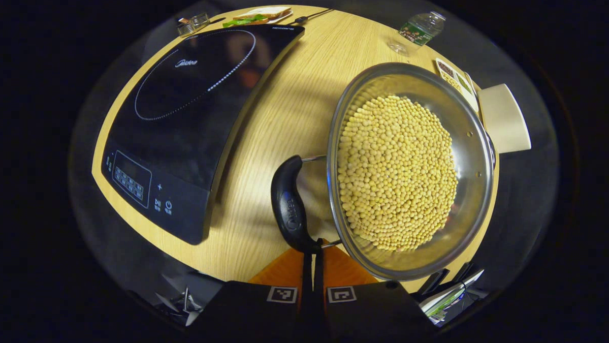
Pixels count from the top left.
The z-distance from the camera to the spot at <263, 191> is 6.7 inches.
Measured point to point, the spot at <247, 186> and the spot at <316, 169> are 3.1 inches apart.
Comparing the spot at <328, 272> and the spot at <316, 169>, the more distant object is the spot at <316, 169>.
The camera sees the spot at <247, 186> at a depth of 6.6 inches.
